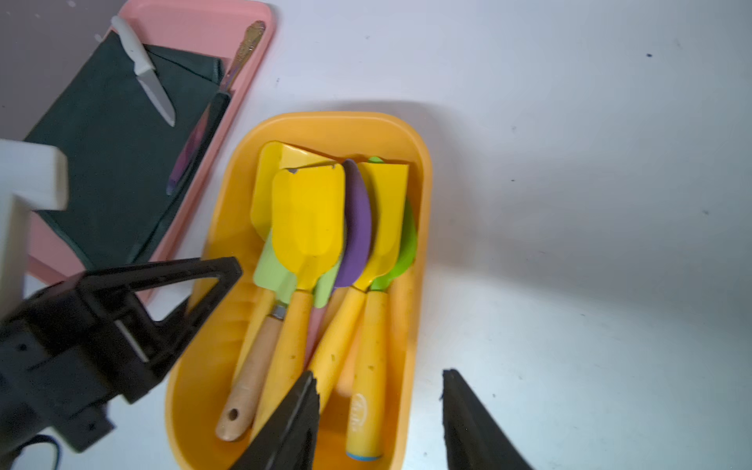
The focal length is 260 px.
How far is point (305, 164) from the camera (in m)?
0.226
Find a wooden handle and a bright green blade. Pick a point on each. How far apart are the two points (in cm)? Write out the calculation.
Wooden handle: pixel (239, 412), depth ≈ 18.8 cm
Bright green blade: pixel (272, 278), depth ≈ 21.5 cm
Offset across the image ≈ 8.6 cm
Depth offset = 21.5 − 18.8 = 2.7 cm
Total distance = √(offset across the image² + depth offset²) = √(8.6² + 2.7²) = 9.0 cm
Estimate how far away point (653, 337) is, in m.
0.185
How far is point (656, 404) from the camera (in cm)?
17.6
